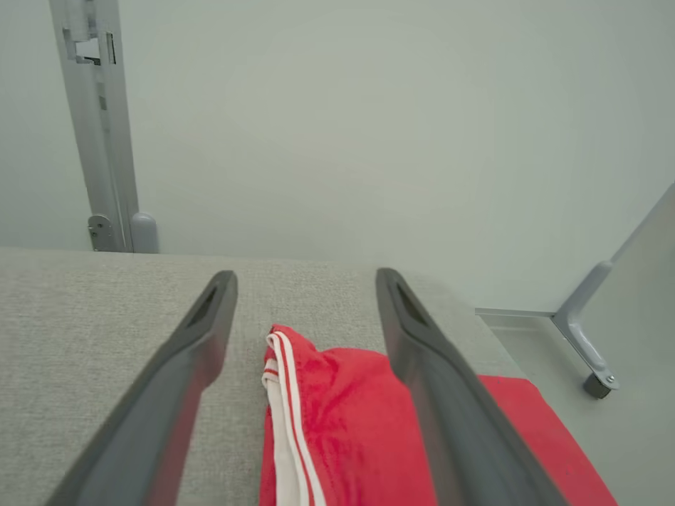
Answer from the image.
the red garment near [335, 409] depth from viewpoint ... 19.7 cm
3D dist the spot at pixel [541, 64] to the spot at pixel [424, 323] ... 61.7 cm
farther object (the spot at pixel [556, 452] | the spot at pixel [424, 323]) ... the spot at pixel [556, 452]
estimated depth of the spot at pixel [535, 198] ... 69.8 cm
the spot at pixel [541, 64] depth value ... 55.2 cm
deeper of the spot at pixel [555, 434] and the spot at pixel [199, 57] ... the spot at pixel [199, 57]
